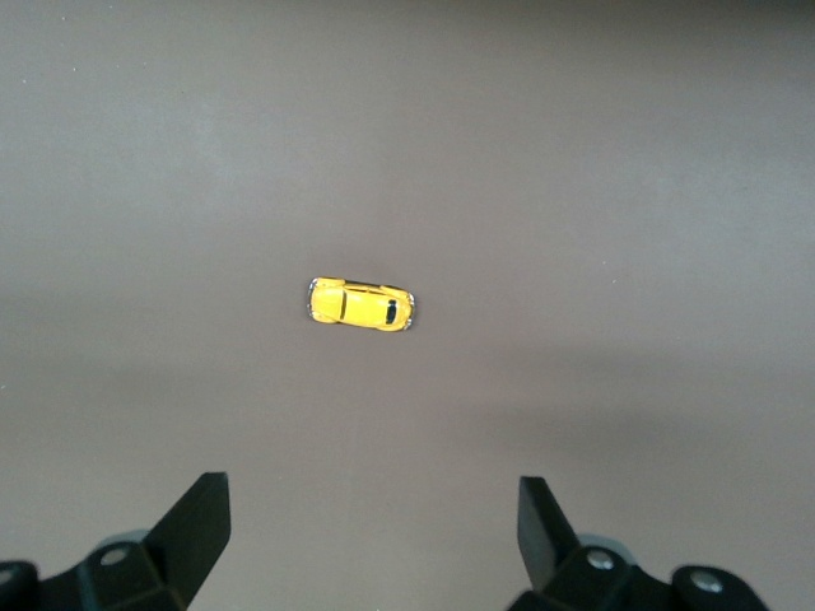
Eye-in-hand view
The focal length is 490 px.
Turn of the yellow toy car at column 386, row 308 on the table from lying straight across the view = 8°
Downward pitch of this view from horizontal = 82°
